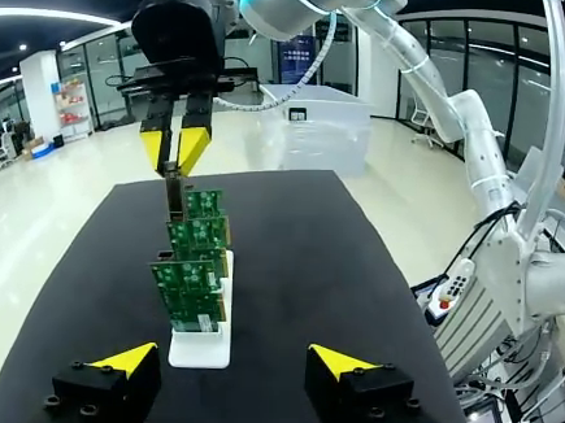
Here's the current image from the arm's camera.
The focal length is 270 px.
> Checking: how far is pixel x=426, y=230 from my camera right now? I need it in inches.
79.7in.
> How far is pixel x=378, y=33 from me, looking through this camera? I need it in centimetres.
53.8cm.
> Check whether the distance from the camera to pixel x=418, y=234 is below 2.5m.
Yep.
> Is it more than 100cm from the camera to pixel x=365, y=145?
Yep.
